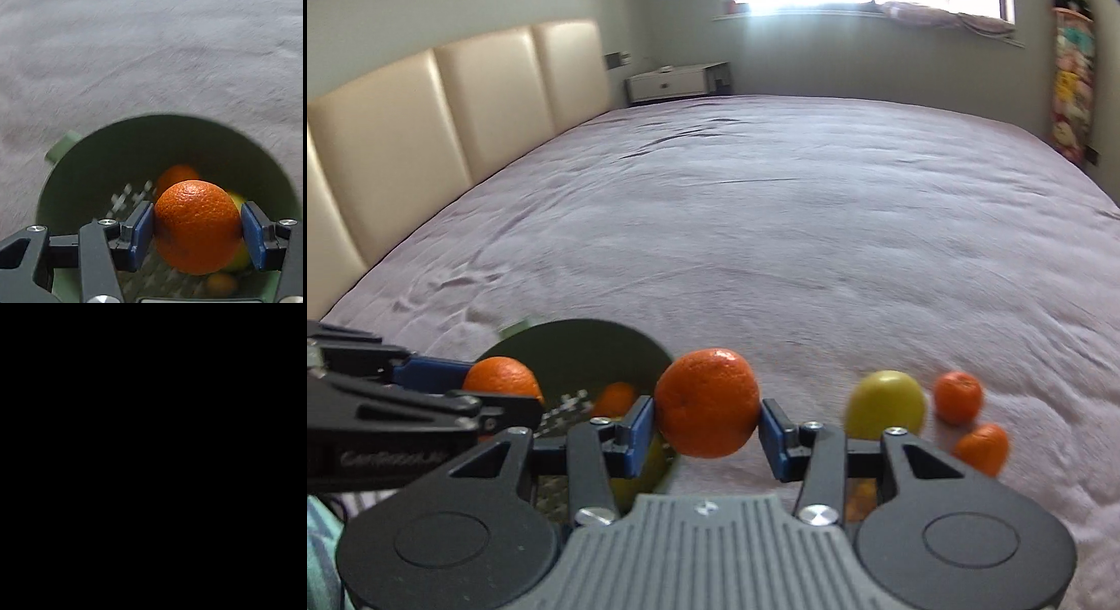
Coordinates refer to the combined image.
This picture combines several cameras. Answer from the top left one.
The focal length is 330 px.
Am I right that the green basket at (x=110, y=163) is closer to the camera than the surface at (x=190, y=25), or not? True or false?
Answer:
True.
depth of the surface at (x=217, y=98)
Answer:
38.9 centimeters.
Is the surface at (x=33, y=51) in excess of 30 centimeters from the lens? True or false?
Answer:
True.
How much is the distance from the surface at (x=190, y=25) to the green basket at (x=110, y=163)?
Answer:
29.6 centimeters.
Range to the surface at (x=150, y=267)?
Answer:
28.4 centimeters.
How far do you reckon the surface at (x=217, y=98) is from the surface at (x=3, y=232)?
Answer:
29.0 centimeters.
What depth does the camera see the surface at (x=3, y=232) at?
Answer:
31.3 centimeters.
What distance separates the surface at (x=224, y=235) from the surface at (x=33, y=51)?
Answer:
45.7 centimeters.
